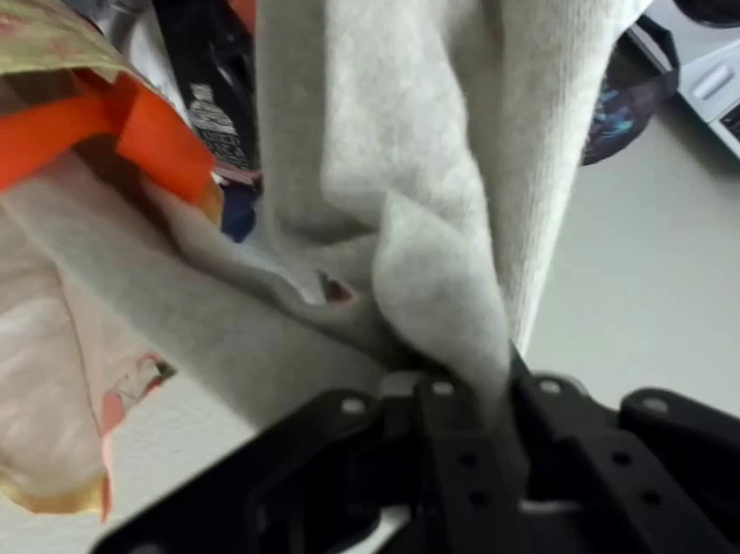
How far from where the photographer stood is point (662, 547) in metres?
0.078

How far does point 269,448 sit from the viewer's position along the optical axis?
106 millimetres

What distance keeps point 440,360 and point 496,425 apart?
0.062ft

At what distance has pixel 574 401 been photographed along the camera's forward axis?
124 millimetres

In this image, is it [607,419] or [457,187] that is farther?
[457,187]

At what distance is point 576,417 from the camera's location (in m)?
0.118

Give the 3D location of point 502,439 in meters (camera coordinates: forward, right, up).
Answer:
(0.138, 0.028, -0.035)

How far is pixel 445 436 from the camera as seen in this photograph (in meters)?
0.104

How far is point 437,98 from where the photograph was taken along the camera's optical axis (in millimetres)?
162

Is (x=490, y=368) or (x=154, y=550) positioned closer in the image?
(x=154, y=550)

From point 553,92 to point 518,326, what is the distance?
0.197 feet

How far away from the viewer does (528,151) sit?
0.167m

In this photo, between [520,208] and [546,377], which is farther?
[520,208]

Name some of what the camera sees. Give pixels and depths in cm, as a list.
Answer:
- grey cloth (405, 133): 16.0 cm

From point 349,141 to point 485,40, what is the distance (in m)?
0.051

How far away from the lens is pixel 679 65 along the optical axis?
0.637 m

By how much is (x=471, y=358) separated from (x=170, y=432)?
528mm

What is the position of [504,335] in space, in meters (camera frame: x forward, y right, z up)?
(0.153, 0.032, -0.014)
